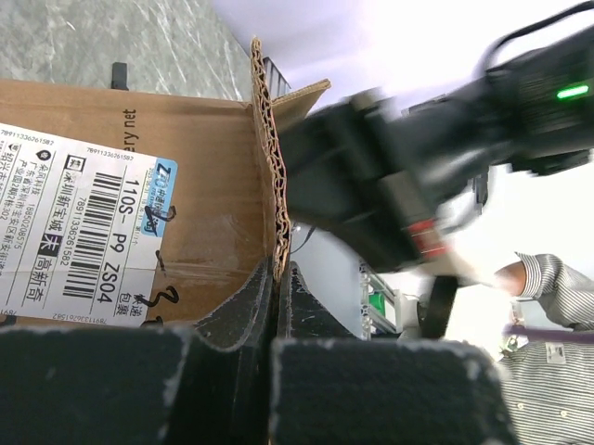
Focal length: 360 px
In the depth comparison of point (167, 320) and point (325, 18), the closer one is point (167, 320).
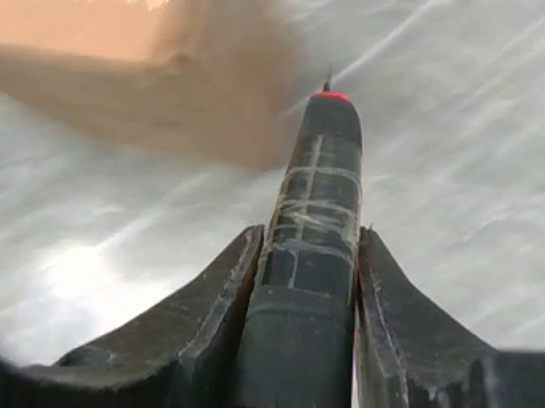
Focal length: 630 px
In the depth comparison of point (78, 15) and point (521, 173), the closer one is point (78, 15).
